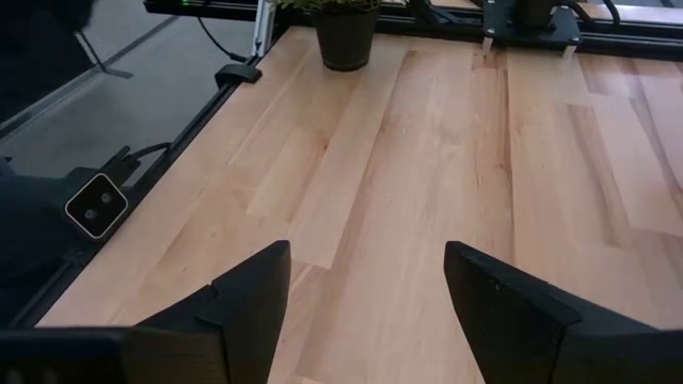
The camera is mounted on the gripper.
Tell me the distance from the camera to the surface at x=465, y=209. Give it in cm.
Approx. 30.8 cm

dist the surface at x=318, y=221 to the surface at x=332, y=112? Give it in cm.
Approx. 16.2 cm

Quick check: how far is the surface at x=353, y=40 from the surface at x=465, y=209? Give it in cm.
Approx. 26.6 cm

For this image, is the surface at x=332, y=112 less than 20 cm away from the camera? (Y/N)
N

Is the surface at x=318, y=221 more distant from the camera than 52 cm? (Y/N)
N

